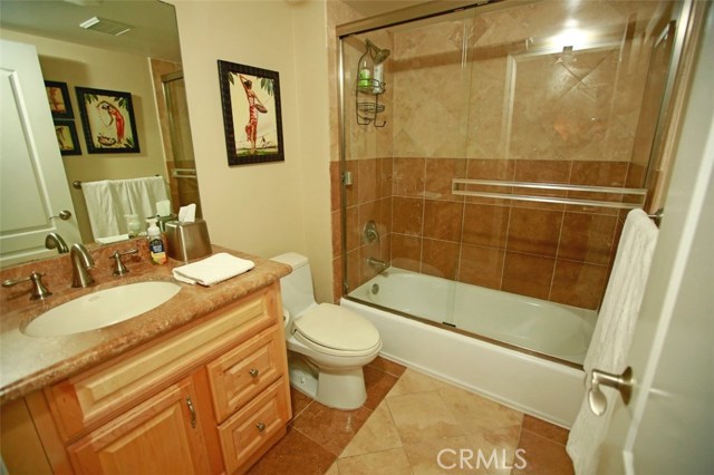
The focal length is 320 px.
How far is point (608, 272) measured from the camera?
183 cm

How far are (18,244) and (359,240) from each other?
1.75 m

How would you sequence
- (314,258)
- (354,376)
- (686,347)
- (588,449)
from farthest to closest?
(314,258)
(354,376)
(588,449)
(686,347)

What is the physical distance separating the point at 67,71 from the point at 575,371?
2403mm

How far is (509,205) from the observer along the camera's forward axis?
2201mm

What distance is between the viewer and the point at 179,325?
95 centimetres

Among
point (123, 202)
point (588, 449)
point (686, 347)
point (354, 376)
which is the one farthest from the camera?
point (354, 376)

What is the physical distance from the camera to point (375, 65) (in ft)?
7.24

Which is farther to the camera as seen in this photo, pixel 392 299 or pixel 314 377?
pixel 392 299

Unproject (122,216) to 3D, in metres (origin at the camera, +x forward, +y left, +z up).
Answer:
(1.34, 0.98, 0.09)

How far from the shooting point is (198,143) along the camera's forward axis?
59.7 inches

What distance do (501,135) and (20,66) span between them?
2.32m

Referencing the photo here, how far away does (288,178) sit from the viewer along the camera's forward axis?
2023 millimetres

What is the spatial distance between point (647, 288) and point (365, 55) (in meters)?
2.07

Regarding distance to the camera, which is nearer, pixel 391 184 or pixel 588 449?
pixel 588 449

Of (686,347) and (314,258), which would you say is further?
(314,258)

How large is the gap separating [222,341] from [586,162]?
2170mm

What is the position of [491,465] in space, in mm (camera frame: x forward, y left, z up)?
(1396, -587, -996)

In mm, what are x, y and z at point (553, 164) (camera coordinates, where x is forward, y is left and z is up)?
(2008, -1236, 459)

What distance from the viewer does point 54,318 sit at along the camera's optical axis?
1.00 meters

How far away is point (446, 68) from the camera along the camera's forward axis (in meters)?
2.22

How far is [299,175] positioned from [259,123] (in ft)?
1.42

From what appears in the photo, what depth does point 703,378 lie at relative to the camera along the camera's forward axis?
1.10 ft
